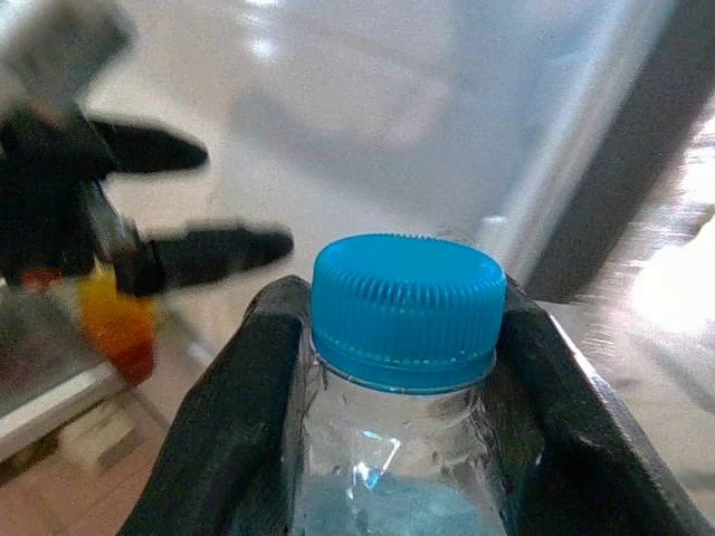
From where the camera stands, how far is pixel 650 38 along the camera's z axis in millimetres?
160

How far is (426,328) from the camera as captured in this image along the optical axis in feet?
0.200

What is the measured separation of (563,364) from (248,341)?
46 millimetres

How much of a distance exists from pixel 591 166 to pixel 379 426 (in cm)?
16.3

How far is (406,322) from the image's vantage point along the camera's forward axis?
6.1 centimetres

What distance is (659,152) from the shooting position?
176 mm

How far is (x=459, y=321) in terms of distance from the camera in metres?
0.062

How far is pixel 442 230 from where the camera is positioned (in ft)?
0.851

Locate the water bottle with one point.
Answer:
[404, 367]

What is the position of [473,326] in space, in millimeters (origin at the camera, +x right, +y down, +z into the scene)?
(17, 9, 63)

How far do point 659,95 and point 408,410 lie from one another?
167 mm

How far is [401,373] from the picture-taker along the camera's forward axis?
6.4cm

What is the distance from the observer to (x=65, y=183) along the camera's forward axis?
16.5 centimetres

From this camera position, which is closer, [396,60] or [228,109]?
[396,60]

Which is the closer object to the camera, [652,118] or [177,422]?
[177,422]

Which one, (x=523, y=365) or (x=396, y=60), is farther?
(x=396, y=60)

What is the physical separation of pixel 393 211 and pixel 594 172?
12.1 cm

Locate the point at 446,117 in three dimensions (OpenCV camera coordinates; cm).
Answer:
(4.9, -7.7, 23.5)
